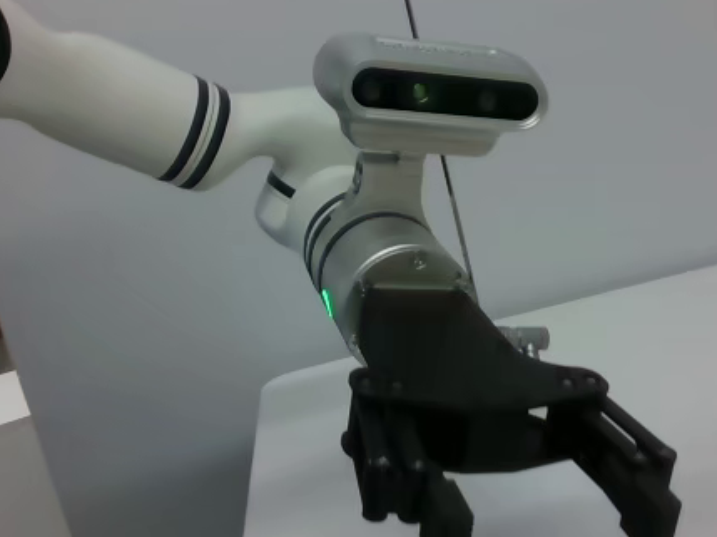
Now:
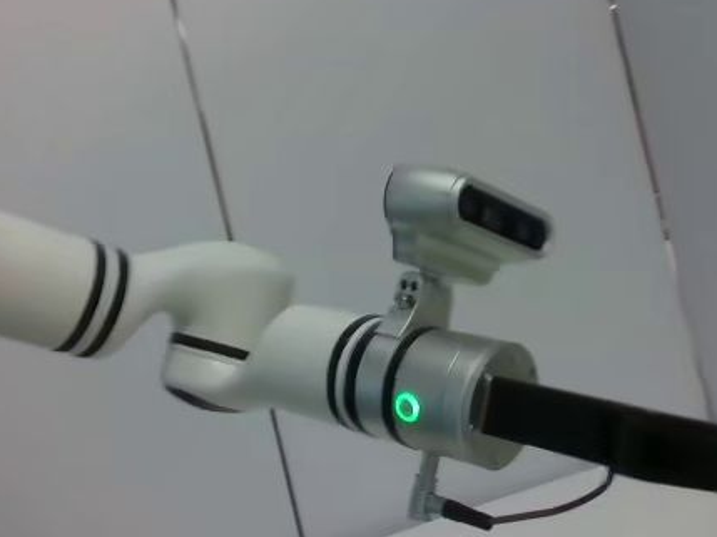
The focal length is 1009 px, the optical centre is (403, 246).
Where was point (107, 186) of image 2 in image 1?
out of view
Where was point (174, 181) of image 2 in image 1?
out of view
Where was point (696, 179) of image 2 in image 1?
out of view
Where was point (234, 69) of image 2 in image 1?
out of view
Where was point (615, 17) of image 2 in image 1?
out of view
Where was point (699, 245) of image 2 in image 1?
out of view
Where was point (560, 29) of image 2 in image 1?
out of view
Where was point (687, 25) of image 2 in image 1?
out of view
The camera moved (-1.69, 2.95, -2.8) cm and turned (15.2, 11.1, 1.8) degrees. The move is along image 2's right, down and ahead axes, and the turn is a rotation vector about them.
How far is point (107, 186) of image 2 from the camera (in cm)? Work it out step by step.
Match in image 1: out of view, so can't triangulate
Depth ~ 83.4 cm
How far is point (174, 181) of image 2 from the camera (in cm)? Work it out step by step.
Match in image 1: out of view, so can't triangulate
Depth ~ 84.9 cm
